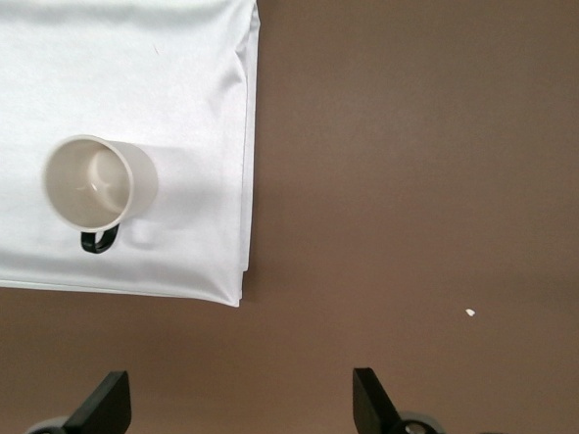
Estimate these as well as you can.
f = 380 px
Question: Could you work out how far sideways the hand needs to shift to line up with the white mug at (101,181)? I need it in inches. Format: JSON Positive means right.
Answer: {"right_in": -7.3}

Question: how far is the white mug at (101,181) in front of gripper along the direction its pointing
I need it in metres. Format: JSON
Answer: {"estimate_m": 0.303}

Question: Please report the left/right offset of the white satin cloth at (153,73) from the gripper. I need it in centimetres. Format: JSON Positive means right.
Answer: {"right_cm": -11.5}

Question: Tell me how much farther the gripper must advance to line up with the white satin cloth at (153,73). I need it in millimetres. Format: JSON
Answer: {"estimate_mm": 285}

